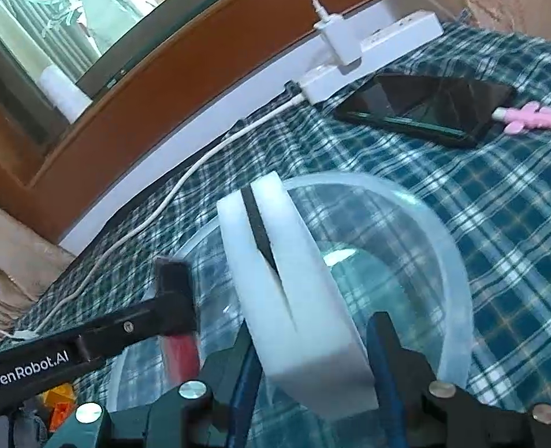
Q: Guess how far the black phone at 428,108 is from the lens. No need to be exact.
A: 24 cm
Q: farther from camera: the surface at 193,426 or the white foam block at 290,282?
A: the white foam block at 290,282
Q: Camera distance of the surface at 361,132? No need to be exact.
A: 29 cm
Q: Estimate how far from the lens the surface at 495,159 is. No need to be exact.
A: 17 cm
